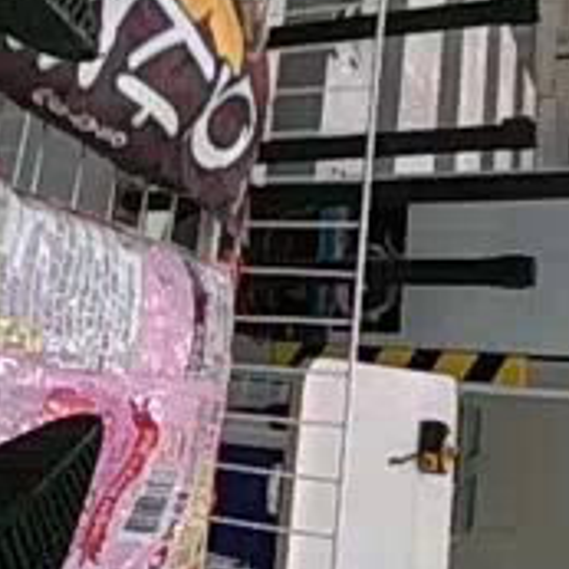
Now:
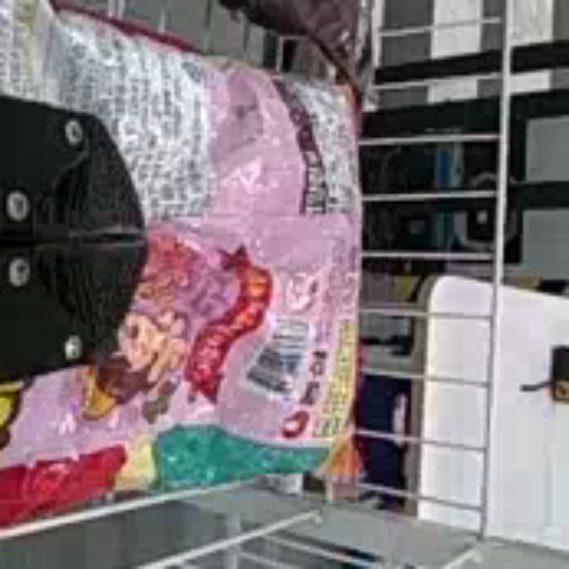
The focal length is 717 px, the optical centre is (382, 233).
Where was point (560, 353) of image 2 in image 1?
[427, 427]
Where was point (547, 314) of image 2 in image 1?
[415, 391]
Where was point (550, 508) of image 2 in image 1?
out of view
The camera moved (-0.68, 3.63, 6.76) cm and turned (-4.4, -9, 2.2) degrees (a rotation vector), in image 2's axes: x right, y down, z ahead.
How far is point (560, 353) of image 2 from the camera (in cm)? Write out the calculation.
Match in image 1: (427, 427)
Lens distortion: small
With the camera's turn undone = (427, 427) rotated by (4.4, 9, -2.2) degrees = (547, 369)
Disparity in y = 369 - 353 = 16 px
Pixels from centre = 369 - 233 = 136 px
Depth = (focal length × move down - pixels from centre × move ahead) / disparity = (717 × 3.63 - 136 × 6.76) / 16 = (2602.71 - 919.36) / 16 = 1683.35 / 16 = 105.2 cm
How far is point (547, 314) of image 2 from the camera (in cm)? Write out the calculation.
Match in image 1: (415, 391)
Lens distortion: small
With the camera's turn undone = (415, 391) rotated by (4.4, 9, -2.2) degrees = (533, 333)
Disparity in y = 333 - 314 = 19 px
Pixels from centre = 333 - 233 = 100 px
Depth = (focal length × move down - pixels from centre × move ahead) / disparity = (717 × 3.63 - 100 × 6.76) / 19 = (2602.71 - 676) / 19 = 1926.71 / 19 = 101.4 cm
